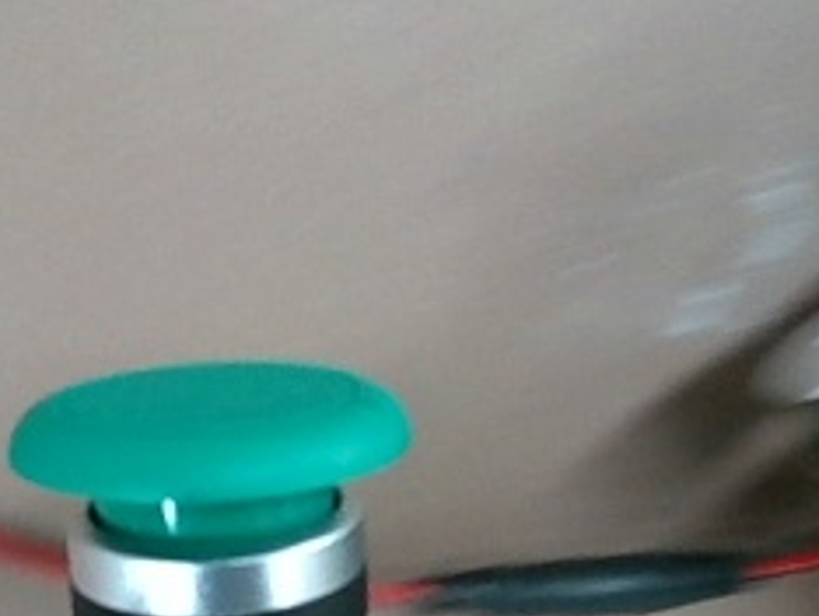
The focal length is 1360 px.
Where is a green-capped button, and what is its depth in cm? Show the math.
Location: (204, 456)
Opposite edges: (27, 477), (407, 439)
Size in the image = sqrt((407 - 27)^2 + (477 - 439)^2) = 382 px
Real size ≈ 3.7 cm
Depth = focal length * real size / size in the image = 1360 * 3.7 / 382 = 13.2 cm
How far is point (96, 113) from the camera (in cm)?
22.5
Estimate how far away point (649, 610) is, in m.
0.24
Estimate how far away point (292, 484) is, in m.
0.13
